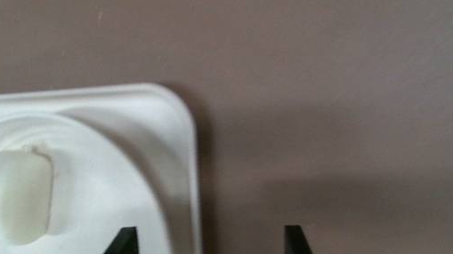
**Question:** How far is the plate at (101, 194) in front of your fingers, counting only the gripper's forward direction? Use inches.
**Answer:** Approximately 3.2 inches.

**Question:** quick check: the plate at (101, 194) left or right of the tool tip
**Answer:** Left.

